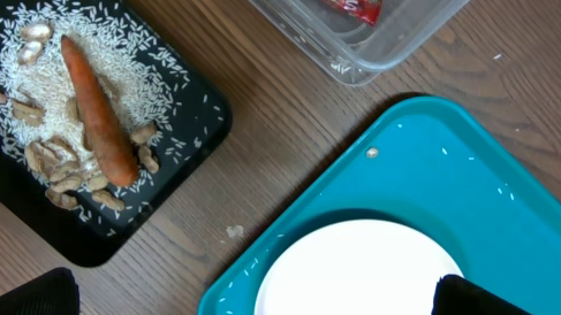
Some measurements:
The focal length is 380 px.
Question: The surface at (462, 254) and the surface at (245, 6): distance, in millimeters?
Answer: A straight line from the surface at (462, 254) to the surface at (245, 6) would be 284mm long.

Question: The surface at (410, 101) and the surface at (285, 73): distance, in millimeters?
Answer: A straight line from the surface at (410, 101) to the surface at (285, 73) would be 103mm long.

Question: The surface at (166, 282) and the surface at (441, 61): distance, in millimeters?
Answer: A straight line from the surface at (166, 282) to the surface at (441, 61) would be 309mm long.

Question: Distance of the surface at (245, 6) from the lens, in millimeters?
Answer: From the look of it, the surface at (245, 6) is 302mm from the camera.

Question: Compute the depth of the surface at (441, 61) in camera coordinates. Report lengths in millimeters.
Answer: The surface at (441, 61) lies at roughly 313mm from the camera.

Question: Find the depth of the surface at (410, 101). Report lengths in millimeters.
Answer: The surface at (410, 101) appears at a camera distance of 303mm.

